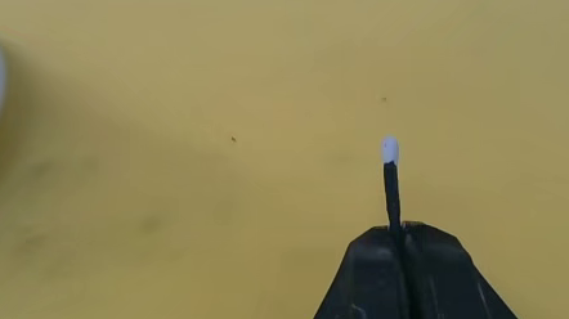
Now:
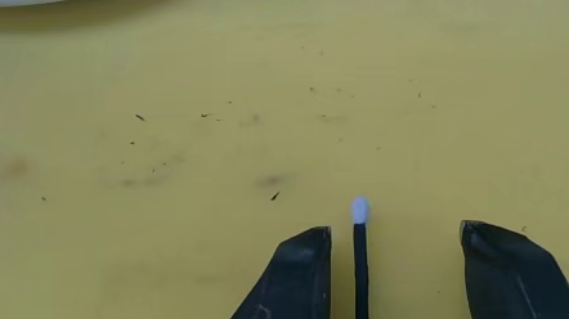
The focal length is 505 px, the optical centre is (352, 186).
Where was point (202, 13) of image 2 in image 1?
out of view
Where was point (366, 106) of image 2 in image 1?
out of view
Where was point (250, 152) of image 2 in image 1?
out of view
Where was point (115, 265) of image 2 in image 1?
out of view
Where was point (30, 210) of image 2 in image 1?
out of view
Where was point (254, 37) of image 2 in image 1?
out of view
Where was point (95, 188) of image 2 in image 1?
out of view
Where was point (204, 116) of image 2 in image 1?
out of view
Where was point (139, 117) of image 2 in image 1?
out of view
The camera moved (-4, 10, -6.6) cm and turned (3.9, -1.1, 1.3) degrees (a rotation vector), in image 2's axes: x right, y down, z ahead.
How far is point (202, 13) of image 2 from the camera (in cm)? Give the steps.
In image 1: out of view, so can't triangulate
Depth by eye ≈ 17.4 cm
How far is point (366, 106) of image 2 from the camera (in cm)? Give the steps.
In image 1: out of view, so can't triangulate
Depth by eye ≈ 14.2 cm
